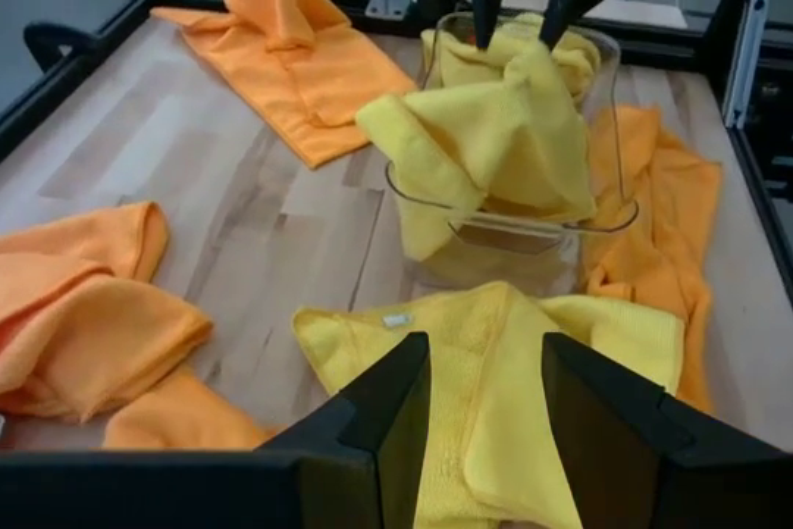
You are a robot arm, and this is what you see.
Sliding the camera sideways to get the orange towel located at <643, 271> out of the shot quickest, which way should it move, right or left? left
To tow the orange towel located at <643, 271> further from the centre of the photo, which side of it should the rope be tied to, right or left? right
